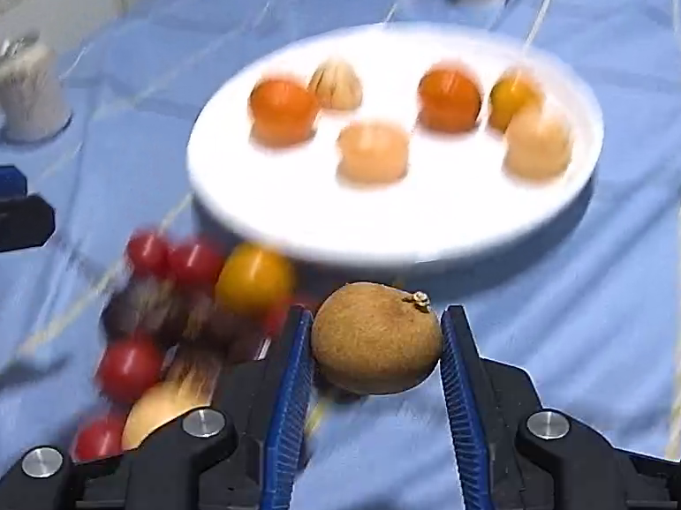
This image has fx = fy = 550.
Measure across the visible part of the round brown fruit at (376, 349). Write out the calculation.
Real size ≈ 2.5 cm
Edge pixels: (376, 283), (376, 395)
Apparent size = 395 − 283 = 112 px
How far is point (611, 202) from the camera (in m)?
0.295
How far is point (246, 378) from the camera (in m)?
0.096
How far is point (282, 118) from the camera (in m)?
0.347
